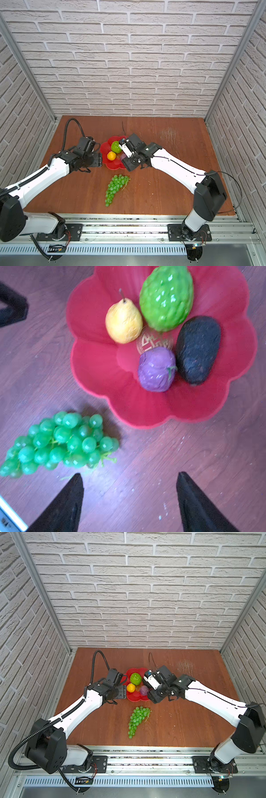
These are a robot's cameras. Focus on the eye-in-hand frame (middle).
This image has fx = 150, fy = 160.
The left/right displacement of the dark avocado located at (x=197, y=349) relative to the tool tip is 0.09 m right.
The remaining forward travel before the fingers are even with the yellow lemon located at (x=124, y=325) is 0.16 m.
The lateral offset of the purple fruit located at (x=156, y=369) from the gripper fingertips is 0.04 m right.
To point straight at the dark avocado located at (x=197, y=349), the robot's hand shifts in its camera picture up.
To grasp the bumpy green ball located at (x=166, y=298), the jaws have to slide right.
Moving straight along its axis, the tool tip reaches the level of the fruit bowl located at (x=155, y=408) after 0.12 m.
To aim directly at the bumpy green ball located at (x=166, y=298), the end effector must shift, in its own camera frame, up.
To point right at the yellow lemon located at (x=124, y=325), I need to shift 0.01 m left and 0.08 m up.
